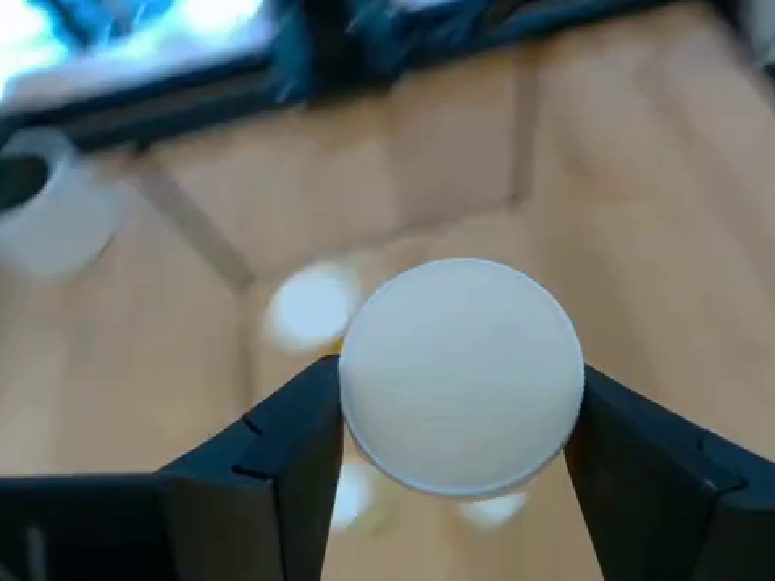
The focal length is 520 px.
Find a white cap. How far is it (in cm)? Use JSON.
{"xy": [460, 354], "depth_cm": 9.8}
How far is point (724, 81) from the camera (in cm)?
44.1
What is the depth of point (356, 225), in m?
0.427
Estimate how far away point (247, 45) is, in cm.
54.4
